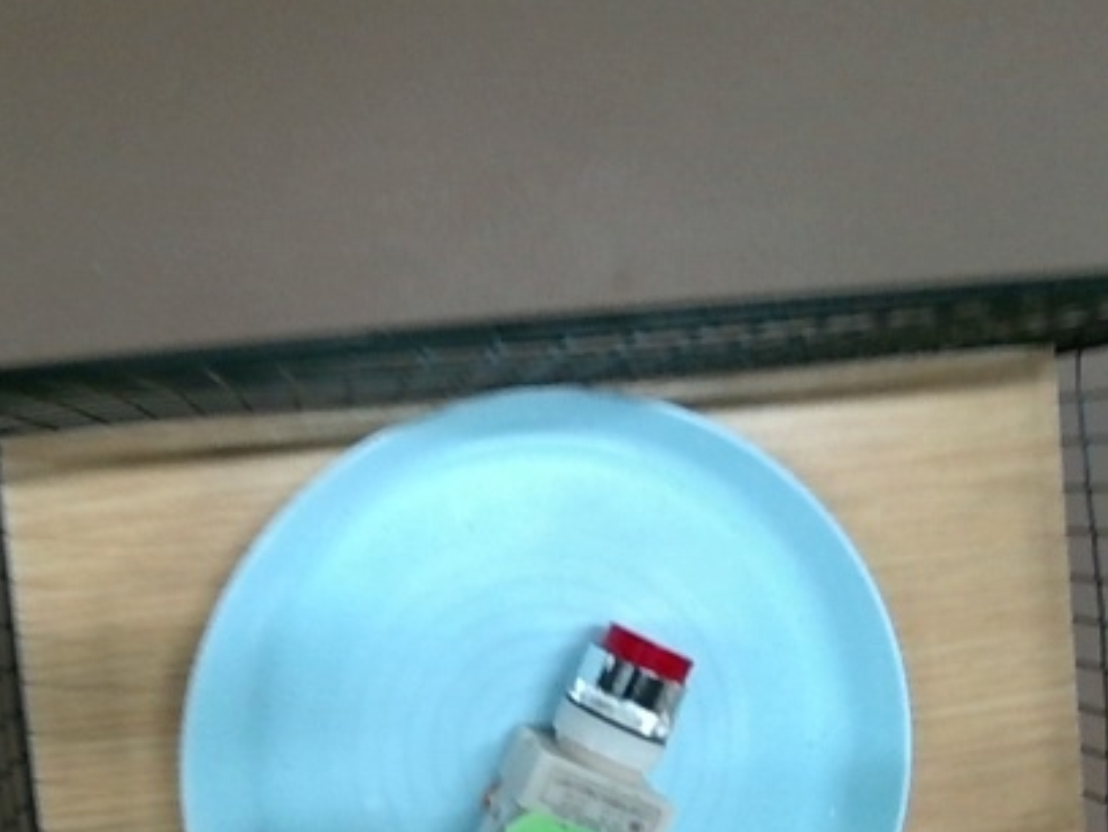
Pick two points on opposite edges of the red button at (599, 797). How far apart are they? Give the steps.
True size ≈ 4.3 cm
Edges: (501, 758), (667, 825)
Size in the image = √((667 - 501)² + (825 - 758)²) = 179 px
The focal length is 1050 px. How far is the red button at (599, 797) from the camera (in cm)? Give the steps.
Depth = focal length × true size / size in the image = 1050 × 4.3 / 179 = 25.2 cm
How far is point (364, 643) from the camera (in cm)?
27.0
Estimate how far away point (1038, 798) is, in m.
0.29
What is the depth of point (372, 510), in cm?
26.4
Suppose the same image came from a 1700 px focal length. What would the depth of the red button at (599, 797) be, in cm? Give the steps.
Depth = focal length × true size / size in the image = 1700 × 4.3 / 179 = 40.8 cm
